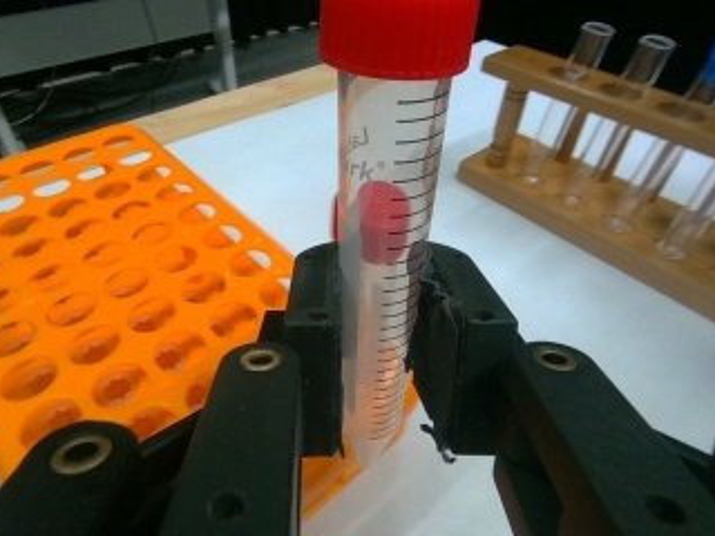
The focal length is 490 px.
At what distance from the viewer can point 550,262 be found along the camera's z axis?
0.937 feet

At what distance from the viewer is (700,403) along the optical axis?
0.729 ft

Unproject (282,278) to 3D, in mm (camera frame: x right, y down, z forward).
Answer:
(-31, 4, 200)

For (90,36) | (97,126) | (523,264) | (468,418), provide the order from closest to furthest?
1. (468,418)
2. (523,264)
3. (90,36)
4. (97,126)

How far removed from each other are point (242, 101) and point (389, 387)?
16.83 inches

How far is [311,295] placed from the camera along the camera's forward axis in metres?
0.083

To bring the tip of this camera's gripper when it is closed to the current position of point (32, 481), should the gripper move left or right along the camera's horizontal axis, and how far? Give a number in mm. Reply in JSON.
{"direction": "left", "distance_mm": 40}

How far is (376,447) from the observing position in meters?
0.111

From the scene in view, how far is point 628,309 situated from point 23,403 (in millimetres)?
275

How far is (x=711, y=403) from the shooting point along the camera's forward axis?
0.223 metres

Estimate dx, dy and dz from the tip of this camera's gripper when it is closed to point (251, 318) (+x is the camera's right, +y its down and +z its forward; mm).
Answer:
(-45, 12, 71)

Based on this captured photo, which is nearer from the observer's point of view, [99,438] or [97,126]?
[99,438]

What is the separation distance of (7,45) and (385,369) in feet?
5.489

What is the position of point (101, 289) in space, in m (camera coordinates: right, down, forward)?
(-0.102, 0.008, 0.188)

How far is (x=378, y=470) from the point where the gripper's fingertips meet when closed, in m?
0.106

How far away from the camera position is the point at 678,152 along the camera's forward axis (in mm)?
256

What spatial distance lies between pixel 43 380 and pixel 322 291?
0.132m

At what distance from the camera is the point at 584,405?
0.063 meters

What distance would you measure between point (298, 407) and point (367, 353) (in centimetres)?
3.3

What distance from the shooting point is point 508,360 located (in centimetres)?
7.5

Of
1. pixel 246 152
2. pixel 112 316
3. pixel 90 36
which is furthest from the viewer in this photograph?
pixel 90 36

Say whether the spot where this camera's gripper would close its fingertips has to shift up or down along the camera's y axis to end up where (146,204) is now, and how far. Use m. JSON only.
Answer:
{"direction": "up", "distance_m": 0.039}

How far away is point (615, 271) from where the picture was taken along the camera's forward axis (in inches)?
11.14

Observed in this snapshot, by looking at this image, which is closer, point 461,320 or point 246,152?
point 461,320

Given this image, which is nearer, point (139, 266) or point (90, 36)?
point (139, 266)

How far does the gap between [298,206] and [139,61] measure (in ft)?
6.568

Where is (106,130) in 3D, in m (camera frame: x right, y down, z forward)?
(-0.148, -0.081, 0.278)
